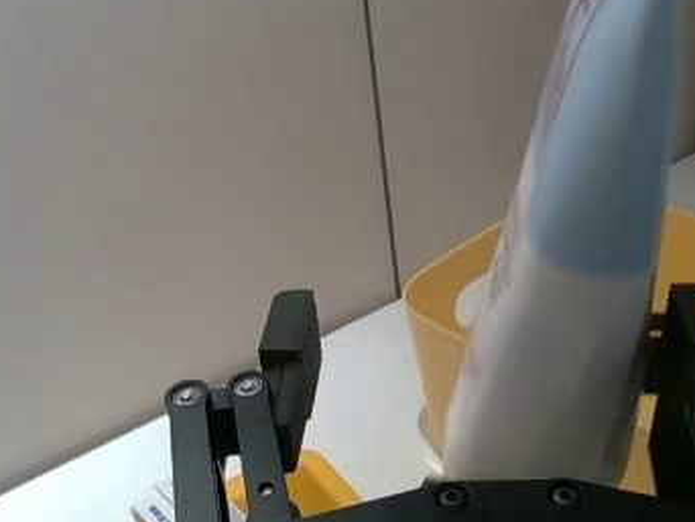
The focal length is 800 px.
Between the spot at pixel 212,33 and the spot at pixel 545,510, the one more in the foreground is the spot at pixel 545,510.
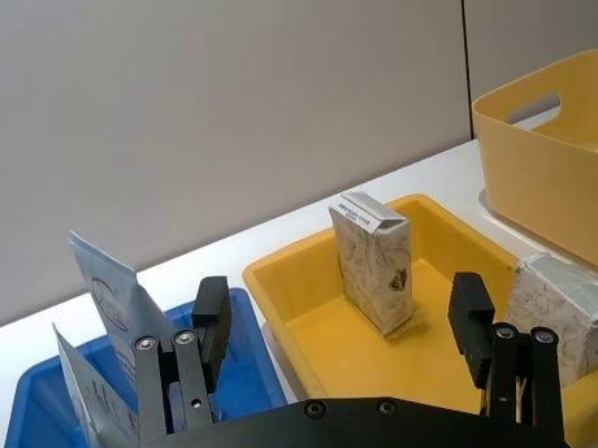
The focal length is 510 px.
Between the spot at pixel 31,410 and the spot at pixel 536,296, the one more in the foreground is the spot at pixel 536,296.
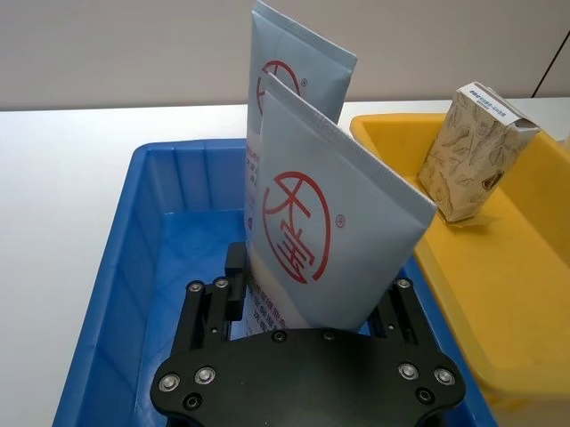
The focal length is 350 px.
Between the spot at pixel 457,190 and the spot at pixel 383,85, the one more in the foreground is the spot at pixel 457,190.
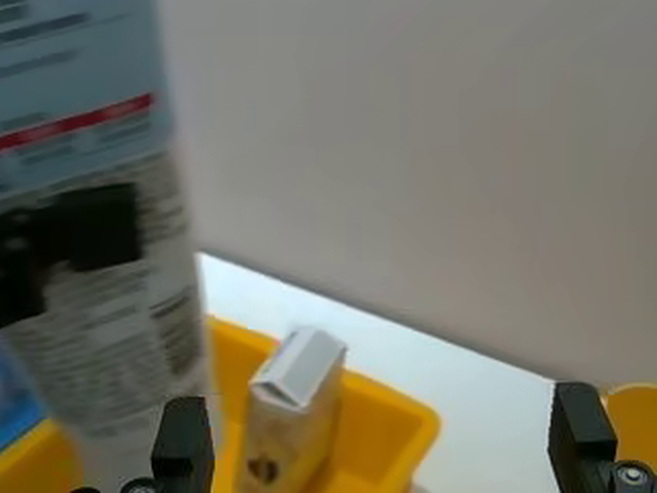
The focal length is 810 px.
Between the spot at pixel 60,230 and the spot at pixel 430,487, the one more in the foreground is the spot at pixel 60,230.
